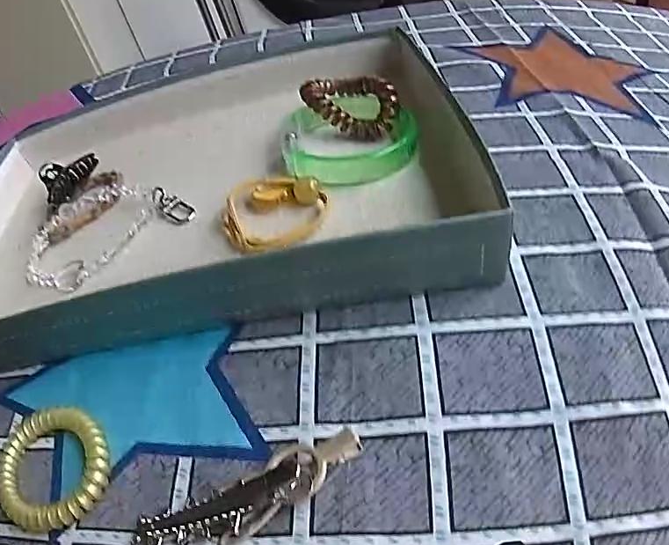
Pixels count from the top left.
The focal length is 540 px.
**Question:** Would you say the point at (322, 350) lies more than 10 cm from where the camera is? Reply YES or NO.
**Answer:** YES

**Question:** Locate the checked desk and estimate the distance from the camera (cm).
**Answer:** (664, 410), 15.7 cm

